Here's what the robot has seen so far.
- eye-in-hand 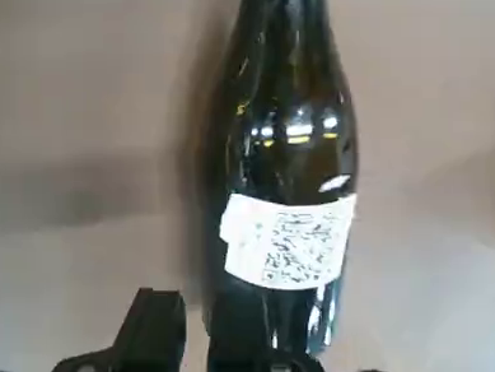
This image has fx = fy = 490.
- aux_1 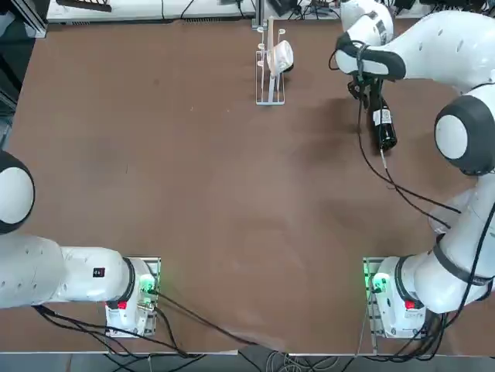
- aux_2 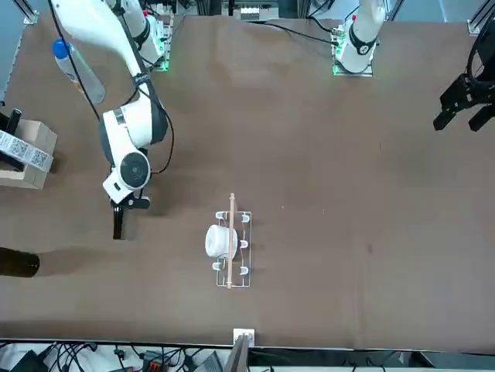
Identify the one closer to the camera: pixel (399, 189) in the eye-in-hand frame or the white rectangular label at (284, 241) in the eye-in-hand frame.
the white rectangular label at (284, 241) in the eye-in-hand frame
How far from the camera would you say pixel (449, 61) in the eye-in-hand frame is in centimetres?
36.1 cm
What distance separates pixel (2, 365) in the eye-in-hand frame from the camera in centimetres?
29.3 cm
